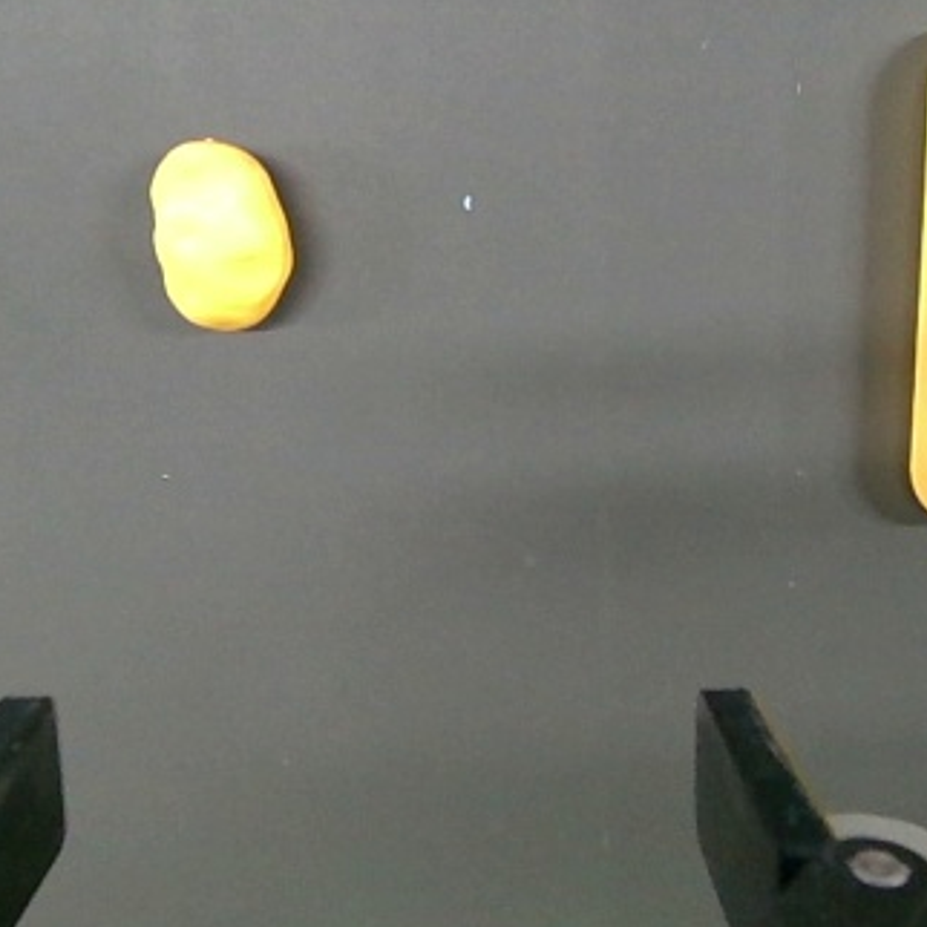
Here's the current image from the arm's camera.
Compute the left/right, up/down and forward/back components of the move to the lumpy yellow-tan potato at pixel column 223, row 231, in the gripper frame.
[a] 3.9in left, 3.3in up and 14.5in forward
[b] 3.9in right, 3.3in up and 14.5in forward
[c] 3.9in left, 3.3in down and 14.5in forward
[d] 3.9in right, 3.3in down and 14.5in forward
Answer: [a]
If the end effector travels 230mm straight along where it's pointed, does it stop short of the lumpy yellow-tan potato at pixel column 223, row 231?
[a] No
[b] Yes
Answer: [b]
